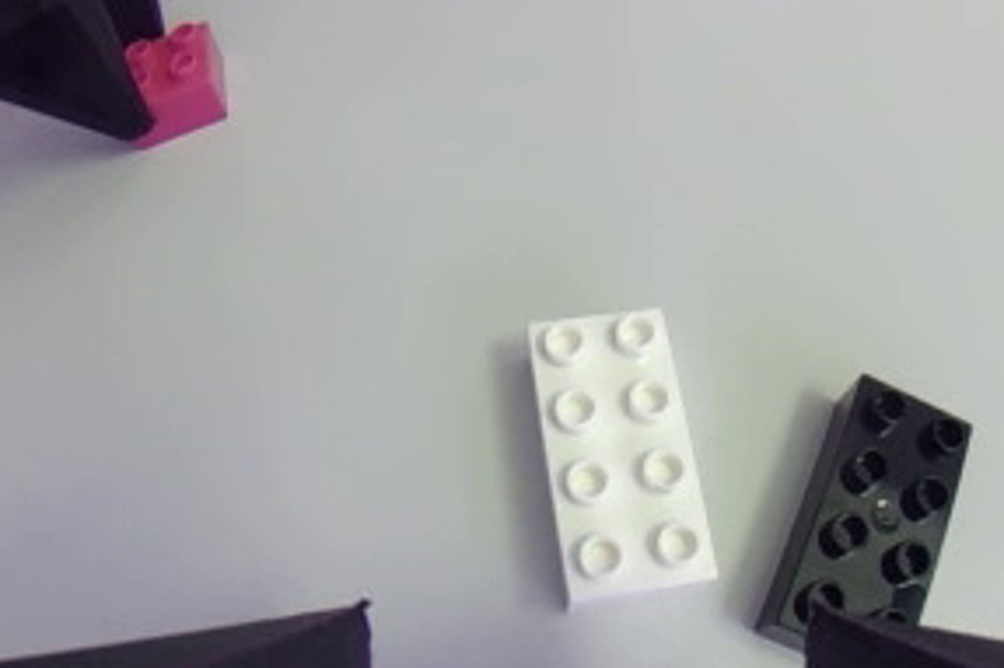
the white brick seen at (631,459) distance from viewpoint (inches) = 7
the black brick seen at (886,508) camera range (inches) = 7
